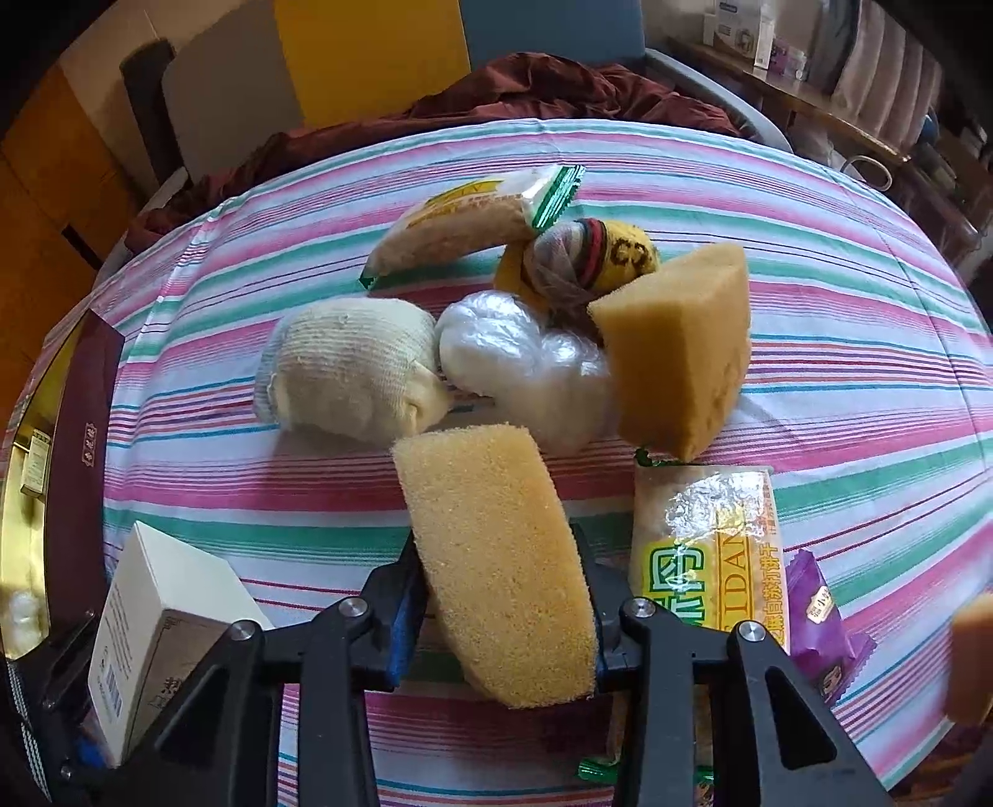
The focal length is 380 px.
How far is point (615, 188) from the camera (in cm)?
20.4
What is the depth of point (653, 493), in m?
0.11
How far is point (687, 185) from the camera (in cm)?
20.3
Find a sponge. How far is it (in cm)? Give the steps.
Pixel: (497, 559)
Endpoints: (430, 587), (576, 545)
Apparent size = sqrt((576 - 430)^2 + (587 - 545)^2) = 152 px
True size ≈ 3.2 cm
Depth = focal length * true size / apparent size = 380 * 3.2 / 152 = 8.0 cm
